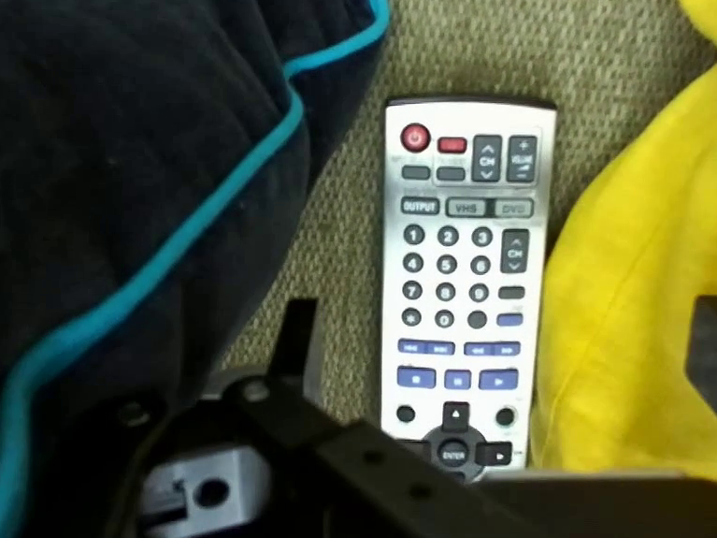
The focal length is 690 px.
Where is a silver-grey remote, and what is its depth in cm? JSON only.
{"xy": [466, 263], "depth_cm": 21.0}
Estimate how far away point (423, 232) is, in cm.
21.1
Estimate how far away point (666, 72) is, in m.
0.203
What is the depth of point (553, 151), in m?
0.211
